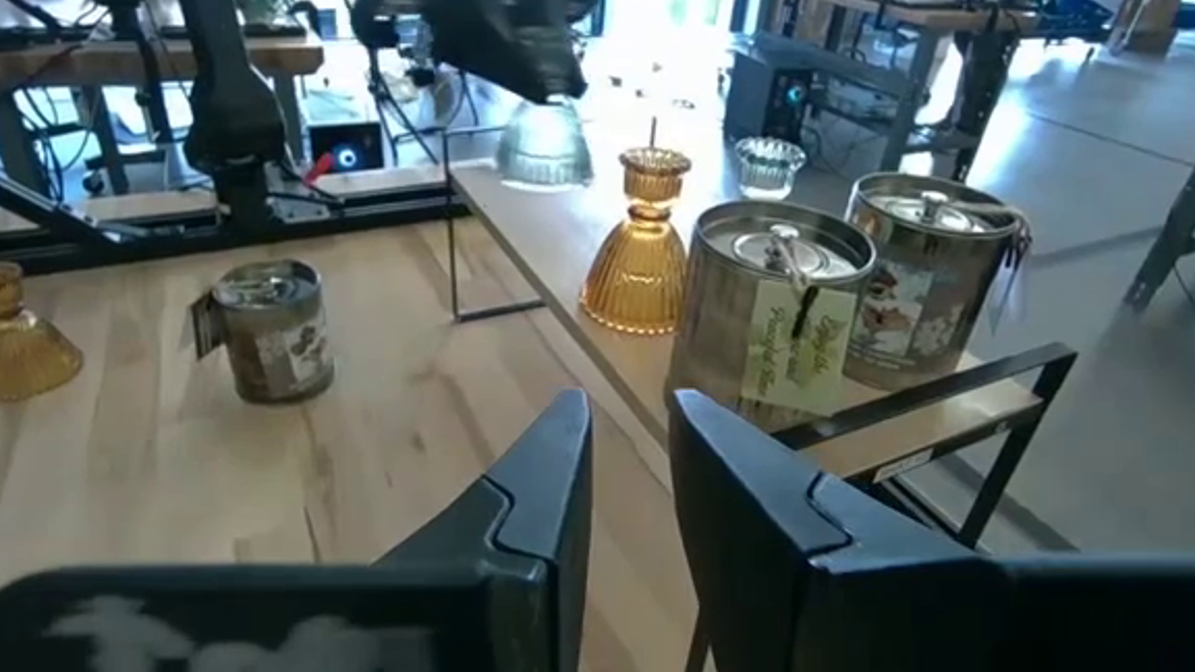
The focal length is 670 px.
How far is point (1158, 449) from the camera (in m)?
1.835
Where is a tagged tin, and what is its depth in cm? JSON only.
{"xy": [779, 256], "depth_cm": 27.5}
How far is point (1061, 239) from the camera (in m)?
2.975
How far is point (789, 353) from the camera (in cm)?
25.8
